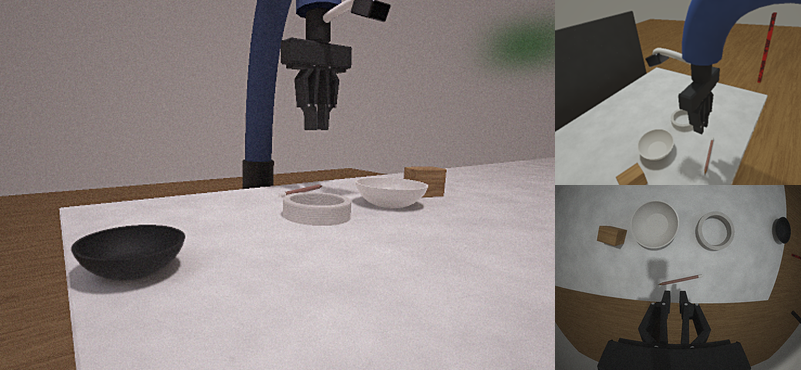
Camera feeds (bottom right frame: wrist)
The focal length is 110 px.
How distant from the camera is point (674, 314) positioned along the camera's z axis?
4.318 feet

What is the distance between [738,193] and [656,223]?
24.1 cm

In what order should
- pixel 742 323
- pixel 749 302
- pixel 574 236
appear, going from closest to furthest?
pixel 574 236 → pixel 749 302 → pixel 742 323

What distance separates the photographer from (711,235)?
0.833 feet

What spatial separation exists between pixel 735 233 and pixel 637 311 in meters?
1.392

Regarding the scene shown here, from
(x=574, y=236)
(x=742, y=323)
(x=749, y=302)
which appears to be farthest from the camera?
(x=742, y=323)

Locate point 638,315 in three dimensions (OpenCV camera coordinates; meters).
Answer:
(-0.523, 0.508, 1.334)

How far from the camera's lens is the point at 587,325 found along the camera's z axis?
1.545 metres

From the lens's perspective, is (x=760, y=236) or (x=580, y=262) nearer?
(x=760, y=236)

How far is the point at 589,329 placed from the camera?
1609 mm

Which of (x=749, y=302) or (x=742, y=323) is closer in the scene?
(x=749, y=302)

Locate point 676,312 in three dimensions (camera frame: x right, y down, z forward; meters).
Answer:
(-0.018, 0.444, 1.306)

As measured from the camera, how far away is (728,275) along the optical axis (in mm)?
297

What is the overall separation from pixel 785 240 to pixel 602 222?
59.3 centimetres

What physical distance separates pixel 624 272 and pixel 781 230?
0.536 meters

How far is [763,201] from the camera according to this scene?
19.9 cm

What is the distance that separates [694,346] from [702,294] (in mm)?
240

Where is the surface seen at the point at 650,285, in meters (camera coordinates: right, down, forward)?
(-0.079, 0.023, 0.310)

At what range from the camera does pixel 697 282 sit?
12.04 inches

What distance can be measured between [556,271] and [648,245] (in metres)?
0.538

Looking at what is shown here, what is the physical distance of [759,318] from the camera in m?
1.420

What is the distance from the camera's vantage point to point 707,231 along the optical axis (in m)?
0.249

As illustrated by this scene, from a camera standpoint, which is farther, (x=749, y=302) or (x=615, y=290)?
(x=749, y=302)
